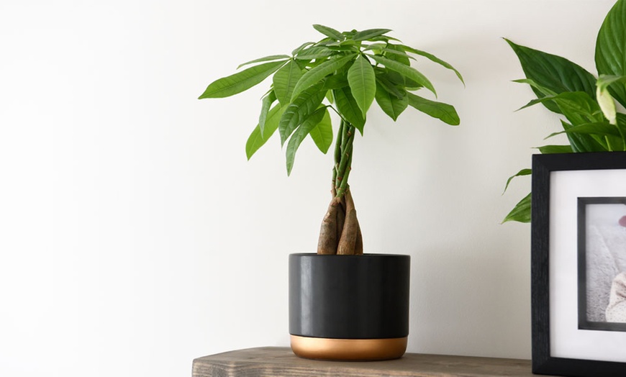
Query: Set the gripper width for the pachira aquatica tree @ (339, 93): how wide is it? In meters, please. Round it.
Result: 0.3
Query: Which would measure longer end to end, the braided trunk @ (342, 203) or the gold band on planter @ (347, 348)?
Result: braided trunk
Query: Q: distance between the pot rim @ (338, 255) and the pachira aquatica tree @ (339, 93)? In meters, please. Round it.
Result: 0.2
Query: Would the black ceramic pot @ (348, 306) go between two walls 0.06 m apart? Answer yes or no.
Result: No
